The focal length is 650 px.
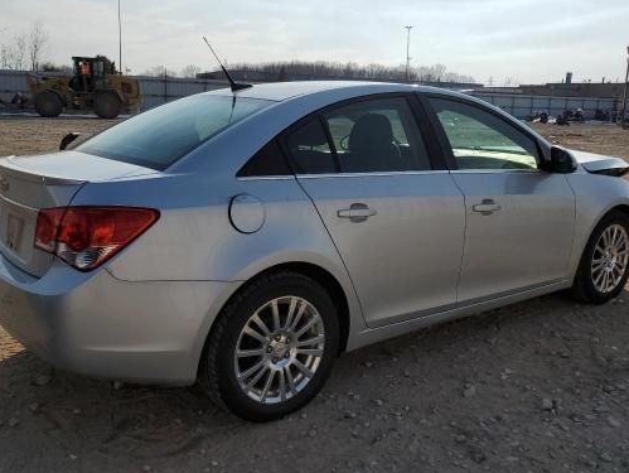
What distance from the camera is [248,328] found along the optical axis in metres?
2.97

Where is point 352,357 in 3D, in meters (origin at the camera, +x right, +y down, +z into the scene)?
(0.23, 0.72, 3.90)

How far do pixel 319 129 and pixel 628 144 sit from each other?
22476 mm

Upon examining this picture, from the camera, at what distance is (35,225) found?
2.77 metres

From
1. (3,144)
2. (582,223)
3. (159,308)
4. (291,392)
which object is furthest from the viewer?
(3,144)

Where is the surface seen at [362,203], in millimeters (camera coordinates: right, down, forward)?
(239, -164, 3260)

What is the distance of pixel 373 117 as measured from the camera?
356 cm

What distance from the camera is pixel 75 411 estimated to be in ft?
10.4

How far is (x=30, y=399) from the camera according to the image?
10.7 feet

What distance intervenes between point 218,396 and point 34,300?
895 mm

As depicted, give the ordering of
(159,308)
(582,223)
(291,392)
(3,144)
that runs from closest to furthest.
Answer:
(159,308)
(291,392)
(582,223)
(3,144)

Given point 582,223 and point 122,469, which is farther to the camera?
point 582,223

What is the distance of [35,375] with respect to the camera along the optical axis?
349cm

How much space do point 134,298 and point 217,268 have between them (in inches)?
14.3

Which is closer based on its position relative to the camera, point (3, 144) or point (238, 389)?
point (238, 389)

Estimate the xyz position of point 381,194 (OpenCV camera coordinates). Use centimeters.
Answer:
(34, -21, 334)

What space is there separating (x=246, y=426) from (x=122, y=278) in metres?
0.98

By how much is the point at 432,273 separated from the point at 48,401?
2.10 meters

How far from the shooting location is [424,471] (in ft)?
9.21

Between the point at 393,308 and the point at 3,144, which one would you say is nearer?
the point at 393,308

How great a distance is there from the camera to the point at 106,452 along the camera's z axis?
286cm

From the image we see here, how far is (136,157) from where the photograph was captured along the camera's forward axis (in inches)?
123

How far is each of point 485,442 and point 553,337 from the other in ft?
4.73
